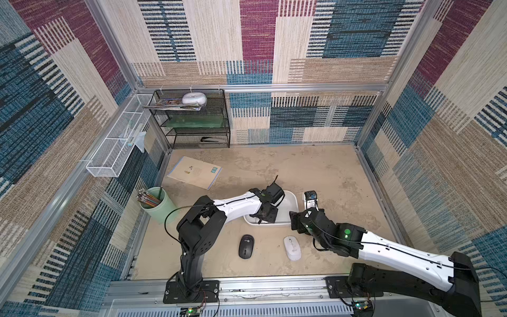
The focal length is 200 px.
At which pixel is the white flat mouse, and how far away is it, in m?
(292, 247), 0.822 m
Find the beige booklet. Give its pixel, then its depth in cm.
(195, 172), 110.2 cm
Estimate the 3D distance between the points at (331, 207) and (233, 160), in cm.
58.1
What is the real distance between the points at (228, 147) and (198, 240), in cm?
68.4
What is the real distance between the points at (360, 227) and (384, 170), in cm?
63.8
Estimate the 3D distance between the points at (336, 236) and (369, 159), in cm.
77.7
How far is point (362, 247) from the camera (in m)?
0.510
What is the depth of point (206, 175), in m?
1.096
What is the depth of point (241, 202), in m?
0.603
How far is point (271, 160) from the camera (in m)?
1.164
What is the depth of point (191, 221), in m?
0.514
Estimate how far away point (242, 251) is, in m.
0.837
